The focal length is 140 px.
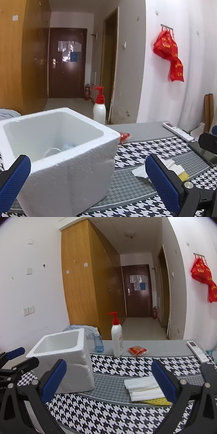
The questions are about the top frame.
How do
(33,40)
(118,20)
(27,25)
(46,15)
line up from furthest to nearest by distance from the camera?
(46,15)
(118,20)
(33,40)
(27,25)

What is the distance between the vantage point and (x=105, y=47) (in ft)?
8.817

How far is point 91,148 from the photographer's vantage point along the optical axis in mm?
179

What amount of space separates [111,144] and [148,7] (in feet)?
5.402

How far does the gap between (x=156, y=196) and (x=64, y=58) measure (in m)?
3.861

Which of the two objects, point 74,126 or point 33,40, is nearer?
point 74,126

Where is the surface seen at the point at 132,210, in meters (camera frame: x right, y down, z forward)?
(0.060, 0.214, 0.234)

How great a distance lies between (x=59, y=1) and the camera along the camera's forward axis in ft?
7.823

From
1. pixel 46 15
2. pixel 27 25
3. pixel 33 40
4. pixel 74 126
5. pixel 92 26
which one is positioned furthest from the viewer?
pixel 92 26

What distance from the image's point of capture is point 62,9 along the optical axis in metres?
2.918

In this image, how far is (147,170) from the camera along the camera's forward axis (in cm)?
10.7

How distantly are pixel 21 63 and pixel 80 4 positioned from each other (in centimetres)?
267.4

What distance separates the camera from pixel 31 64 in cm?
157.4

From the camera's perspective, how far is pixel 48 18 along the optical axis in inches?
104.29

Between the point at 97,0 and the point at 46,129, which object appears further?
the point at 97,0

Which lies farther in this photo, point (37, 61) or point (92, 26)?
point (92, 26)

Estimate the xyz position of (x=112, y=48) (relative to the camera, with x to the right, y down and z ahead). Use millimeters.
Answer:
(105, -1230, 2687)

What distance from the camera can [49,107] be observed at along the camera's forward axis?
9.820 feet

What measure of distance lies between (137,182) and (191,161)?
244 millimetres

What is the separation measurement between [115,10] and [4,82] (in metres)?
2.036

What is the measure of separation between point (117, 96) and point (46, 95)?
2.153 metres

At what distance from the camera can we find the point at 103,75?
286.1 centimetres

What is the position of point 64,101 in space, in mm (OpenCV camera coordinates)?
(-1146, -191, 3549)
